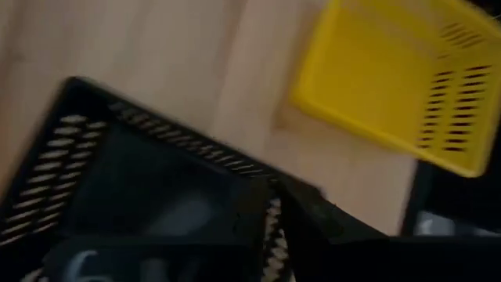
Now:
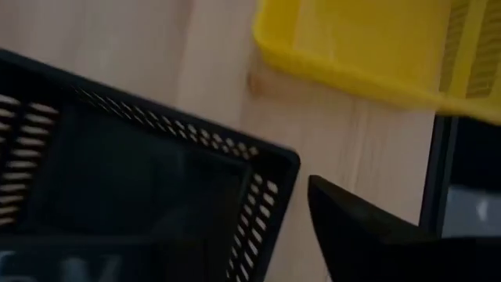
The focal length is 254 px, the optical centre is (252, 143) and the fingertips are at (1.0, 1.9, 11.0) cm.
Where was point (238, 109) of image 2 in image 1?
[263, 138]
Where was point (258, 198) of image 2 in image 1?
[279, 220]
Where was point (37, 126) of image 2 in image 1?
[90, 141]
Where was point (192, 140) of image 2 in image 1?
[231, 168]
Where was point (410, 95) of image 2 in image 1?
[404, 147]
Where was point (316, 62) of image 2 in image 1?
[340, 117]
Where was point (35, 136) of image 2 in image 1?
[85, 149]
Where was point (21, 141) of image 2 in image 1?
[76, 155]
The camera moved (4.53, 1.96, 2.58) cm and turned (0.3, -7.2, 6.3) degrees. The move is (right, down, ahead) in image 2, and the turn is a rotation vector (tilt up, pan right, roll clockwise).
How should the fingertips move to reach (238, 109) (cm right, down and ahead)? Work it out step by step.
In image 1: (263, 138)
Lens distortion: small
With the camera's turn undone = (263, 138) rotated by (-0.3, 7.2, -6.3) degrees = (295, 136)
Disparity in x = 295 − 238 = 57 px
Pixels from centre = 295 − 252 = 43 px
Depth = (focal length × move right − pixels from centre × move ahead) / disparity = (254 × 4.53 − 43 × 2.58) / 57 = (1150.62 − 110.94) / 57 = 1039.68 / 57 = 18.2 cm
Right of the camera = (x − centre x) × depth / focal length = (238 − 252) × 18.2 / 254 = -1.0 cm
Down from the camera = (y − centre y) × depth / focal length = (109 − 143) × 18.2 / 254 = -2.4 cm
From the fingertips = (right, down, depth) − fingertips = (-1.0, -2.4, 18.2) − (1.0, 1.9, 11.0) = (-2.0, -4.3, 7.2) cm
Between the fingers? no
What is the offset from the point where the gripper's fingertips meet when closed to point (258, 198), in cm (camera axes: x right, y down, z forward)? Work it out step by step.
In image 1: (279, 220)
Lens distortion: small
With the camera's turn undone = (279, 220) rotated by (-0.3, 7.2, -6.3) degrees = (321, 218)
Disparity in x = 321 − 258 = 63 px
Pixels from centre = 321 − 252 = 69 px
Depth = (focal length × move right − pixels from centre × move ahead) / disparity = (254 × 4.53 − 69 × 2.58) / 63 = (1150.62 − 178.02) / 63 = 972.6 / 63 = 15.4 cm
Right of the camera = (x − centre x) × depth / focal length = (258 − 252) × 15.4 / 254 = 0.4 cm
Down from the camera = (y − centre y) × depth / focal length = (198 − 143) × 15.4 / 254 = 3.3 cm
From the fingertips = (right, down, depth) − fingertips = (0.4, 3.3, 15.4) − (1.0, 1.9, 11.0) = (-0.6, 1.4, 4.4) cm
Between the fingers? no
